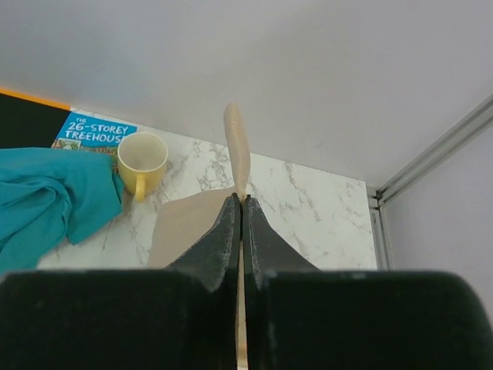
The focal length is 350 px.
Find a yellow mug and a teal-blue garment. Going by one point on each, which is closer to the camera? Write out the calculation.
Yellow mug: pixel (142, 152), depth ≈ 60.7 cm
Teal-blue garment: pixel (34, 197), depth ≈ 52.8 cm
Comparison: 52.8 < 60.7
Closer to the camera: teal-blue garment
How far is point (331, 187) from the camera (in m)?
0.785
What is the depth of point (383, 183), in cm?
82.6
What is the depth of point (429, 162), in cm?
70.8
